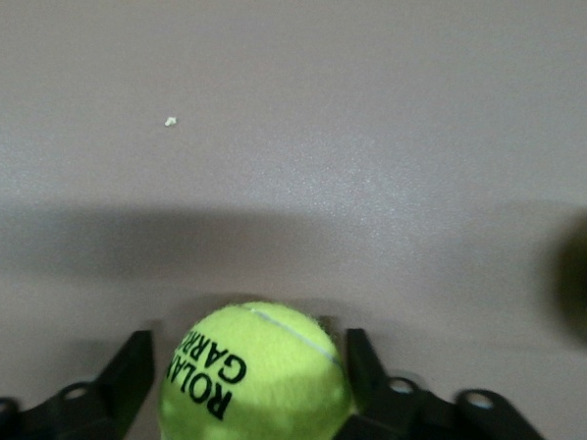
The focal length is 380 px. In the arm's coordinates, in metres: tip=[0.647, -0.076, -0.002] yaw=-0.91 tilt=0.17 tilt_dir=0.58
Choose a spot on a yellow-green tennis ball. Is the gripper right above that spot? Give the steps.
Yellow-green tennis ball: pixel (253, 376)
Spot straight below the gripper: (250, 344)
Error right in the image ≈ 0.003 m
Error up in the image ≈ 0.008 m (as if seen from straight overhead; perspective puts the point's pixel below the landing spot)
Image right, in the arm's axes = (cos(yaw), sin(yaw)) = (cos(-0.91), sin(-0.91)) = (0.614, -0.790)
Image up, in the arm's axes = (-sin(yaw), cos(yaw)) = (0.790, 0.614)
Move = error right * image right + error up * image up = 0.003 * (0.614, -0.790) + 0.008 * (0.790, 0.614) = (0.008, 0.003) m
Goal = tip + move = (0.647, -0.076) + (0.008, 0.003) = (0.655, -0.073) m
Length of the move = sqrt(0.008^2 + 0.003^2) = 0.009 m
Lined up (within 0.02 m)? 0.009 < 0.02, so yes
